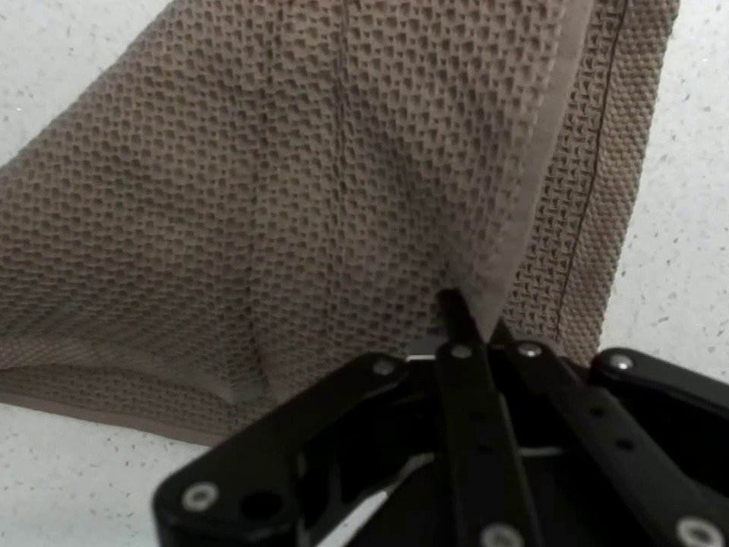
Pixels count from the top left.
| range the towel at column 298, row 191 to the spot at column 153, row 337 (cm) | 8.0 |
| sensor-to-spot at column 473, row 137 distance (cm) | 15.3 |
| viewer distance to the towel at column 298, row 191 (cm) | 17.6 |
| which nearer the spot at column 17, row 516 vs the spot at column 724, row 346 | spot at column 724, row 346 |
| camera depth of the spot at column 180, row 227 (cm) | 18.0 |
| depth at the spot at column 3, row 40 (cm) | 22.1 |
| the spot at column 168, row 258 camera range (cm) | 18.3 |
| the spot at column 153, row 337 distance from viewpoint (cm) | 20.3 |
